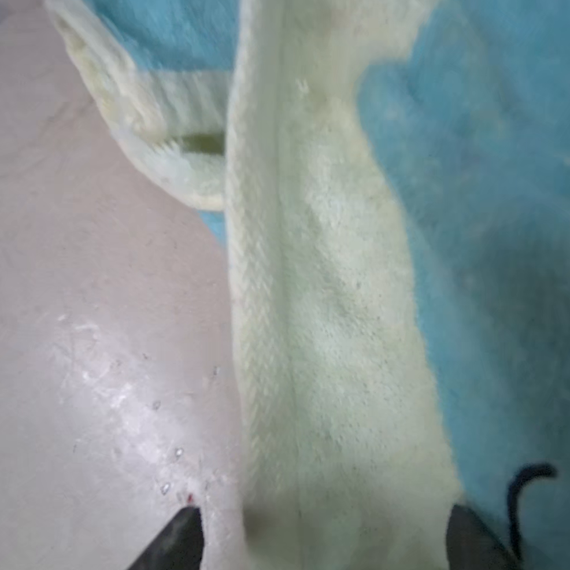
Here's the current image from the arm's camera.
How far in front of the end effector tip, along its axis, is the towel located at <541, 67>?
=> 2.2 in
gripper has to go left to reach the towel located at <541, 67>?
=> no
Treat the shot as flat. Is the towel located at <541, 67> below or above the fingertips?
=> above
